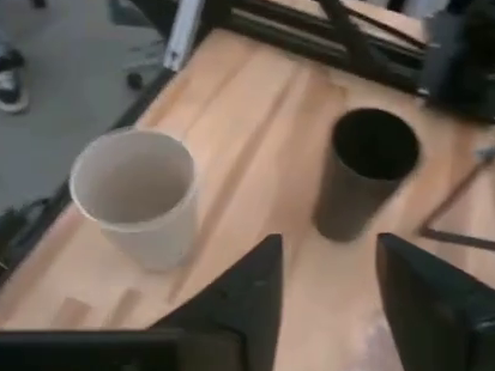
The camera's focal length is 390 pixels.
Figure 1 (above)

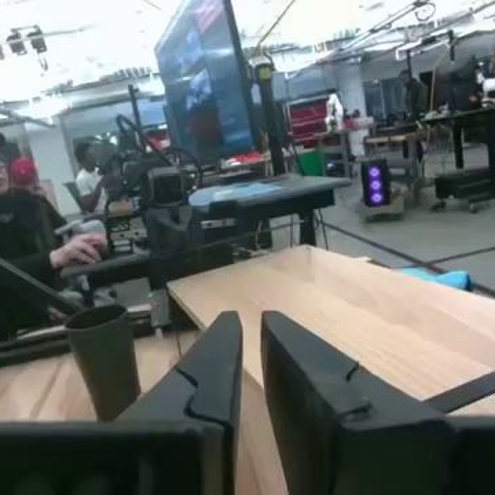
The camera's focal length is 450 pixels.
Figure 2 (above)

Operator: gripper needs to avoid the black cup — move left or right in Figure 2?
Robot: right
